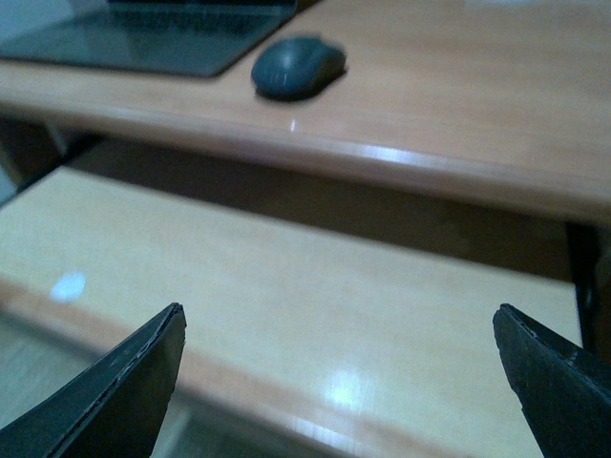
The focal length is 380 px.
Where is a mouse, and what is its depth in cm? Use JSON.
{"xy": [295, 68], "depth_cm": 30.1}
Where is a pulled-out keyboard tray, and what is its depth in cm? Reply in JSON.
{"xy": [287, 287], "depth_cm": 26.7}
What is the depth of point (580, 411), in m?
0.073
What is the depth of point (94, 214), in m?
0.338
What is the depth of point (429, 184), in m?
0.240
